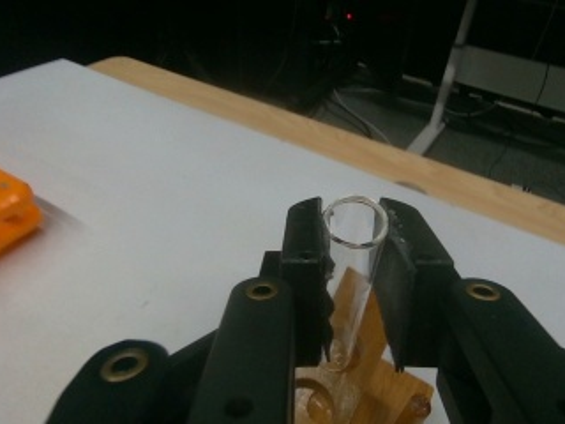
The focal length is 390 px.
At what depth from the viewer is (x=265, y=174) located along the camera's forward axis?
0.399 m

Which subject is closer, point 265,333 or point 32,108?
point 265,333

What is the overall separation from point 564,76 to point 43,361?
1.682 meters

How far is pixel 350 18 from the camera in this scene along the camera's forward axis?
6.316 ft

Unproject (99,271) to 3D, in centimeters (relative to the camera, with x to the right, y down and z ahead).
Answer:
(-13.9, 4.5, 30.4)

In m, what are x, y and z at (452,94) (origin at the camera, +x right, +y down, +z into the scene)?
(0.899, -0.620, 1.954)

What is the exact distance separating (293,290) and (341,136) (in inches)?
17.34

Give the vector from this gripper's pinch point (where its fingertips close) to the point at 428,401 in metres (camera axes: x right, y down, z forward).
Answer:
(0.046, 0.076, 0.050)

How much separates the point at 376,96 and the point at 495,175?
0.747 m

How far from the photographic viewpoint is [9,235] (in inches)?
12.09

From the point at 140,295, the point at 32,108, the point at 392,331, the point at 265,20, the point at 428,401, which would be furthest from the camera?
the point at 265,20

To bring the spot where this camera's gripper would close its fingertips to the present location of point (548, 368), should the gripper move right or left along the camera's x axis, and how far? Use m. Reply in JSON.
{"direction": "right", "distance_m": 0.019}

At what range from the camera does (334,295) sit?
0.088m

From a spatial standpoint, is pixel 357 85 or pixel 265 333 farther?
pixel 357 85

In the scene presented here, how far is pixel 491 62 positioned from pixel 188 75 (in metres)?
1.237

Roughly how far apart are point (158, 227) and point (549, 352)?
1.059 feet

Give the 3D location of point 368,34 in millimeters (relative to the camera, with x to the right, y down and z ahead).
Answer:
(437, -902, 1914)

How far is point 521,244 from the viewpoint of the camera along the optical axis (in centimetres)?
32.9

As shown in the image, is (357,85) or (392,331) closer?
(392,331)

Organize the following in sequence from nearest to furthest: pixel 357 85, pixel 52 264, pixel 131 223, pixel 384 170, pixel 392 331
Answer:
pixel 392 331 < pixel 52 264 < pixel 131 223 < pixel 384 170 < pixel 357 85

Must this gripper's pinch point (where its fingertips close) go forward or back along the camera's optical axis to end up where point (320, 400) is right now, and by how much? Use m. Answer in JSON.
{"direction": "forward", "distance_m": 0.034}

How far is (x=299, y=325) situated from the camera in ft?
0.260

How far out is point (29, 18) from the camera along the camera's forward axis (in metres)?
1.087

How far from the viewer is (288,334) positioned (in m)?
0.061

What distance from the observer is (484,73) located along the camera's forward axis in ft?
4.788

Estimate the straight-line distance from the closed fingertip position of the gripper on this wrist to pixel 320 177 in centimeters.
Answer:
29.0

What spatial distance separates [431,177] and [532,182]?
1.299 m
